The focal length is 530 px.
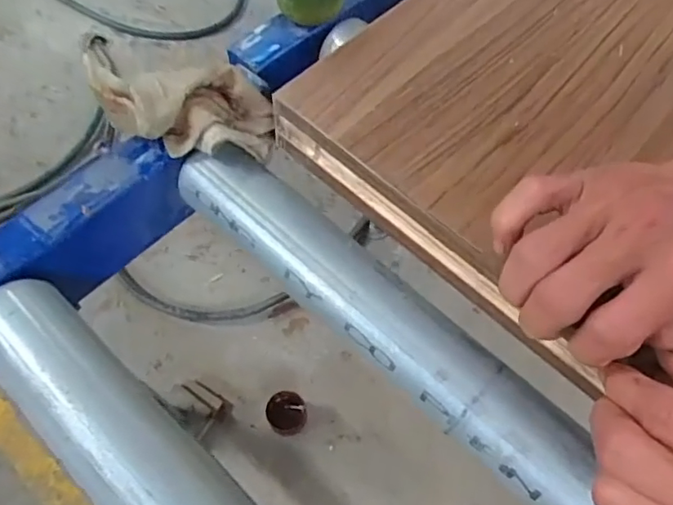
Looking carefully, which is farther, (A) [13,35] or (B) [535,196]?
(A) [13,35]

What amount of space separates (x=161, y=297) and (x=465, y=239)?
2.477 feet

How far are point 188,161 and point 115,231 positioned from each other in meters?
0.078

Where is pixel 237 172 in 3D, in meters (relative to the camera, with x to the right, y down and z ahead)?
(-0.071, -0.057, 0.381)

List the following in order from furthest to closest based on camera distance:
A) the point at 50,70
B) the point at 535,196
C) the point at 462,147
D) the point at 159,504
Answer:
the point at 50,70
the point at 462,147
the point at 159,504
the point at 535,196

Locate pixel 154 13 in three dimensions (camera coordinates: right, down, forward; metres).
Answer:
(-0.449, -0.590, 1.313)

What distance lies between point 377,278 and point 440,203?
67 mm

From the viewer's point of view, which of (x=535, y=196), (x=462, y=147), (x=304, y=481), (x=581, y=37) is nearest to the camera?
(x=535, y=196)

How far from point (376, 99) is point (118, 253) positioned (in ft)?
0.763

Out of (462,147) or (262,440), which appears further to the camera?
(262,440)

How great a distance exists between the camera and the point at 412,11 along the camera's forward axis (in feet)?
1.238

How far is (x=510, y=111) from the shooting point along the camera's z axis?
339 millimetres

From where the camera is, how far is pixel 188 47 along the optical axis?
1277 mm

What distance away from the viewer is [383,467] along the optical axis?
0.851 metres

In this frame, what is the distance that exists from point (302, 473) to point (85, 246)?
0.580 m

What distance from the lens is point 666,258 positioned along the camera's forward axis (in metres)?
0.221

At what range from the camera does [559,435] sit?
30.3cm

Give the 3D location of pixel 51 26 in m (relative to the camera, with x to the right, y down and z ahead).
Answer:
(-0.680, -0.538, 1.266)

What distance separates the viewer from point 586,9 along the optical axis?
0.390m

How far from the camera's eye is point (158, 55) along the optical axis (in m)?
1.244

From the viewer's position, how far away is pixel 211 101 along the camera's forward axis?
388 mm

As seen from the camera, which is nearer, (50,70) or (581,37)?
(581,37)

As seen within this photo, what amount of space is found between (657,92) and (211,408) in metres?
0.725
